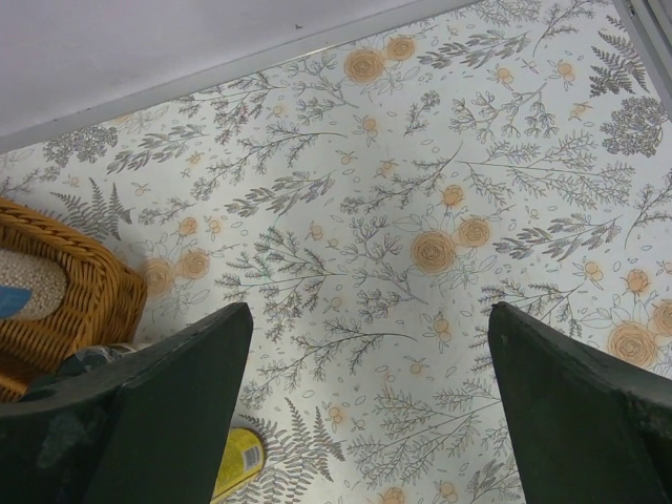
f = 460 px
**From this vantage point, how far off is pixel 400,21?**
46.3 centimeters

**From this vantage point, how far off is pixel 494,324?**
14.1 centimeters

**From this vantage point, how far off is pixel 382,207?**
41.9 centimeters

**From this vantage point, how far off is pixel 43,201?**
48.2 centimeters

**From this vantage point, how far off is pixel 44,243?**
45.3 centimeters

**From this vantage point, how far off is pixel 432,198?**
41.3 centimeters

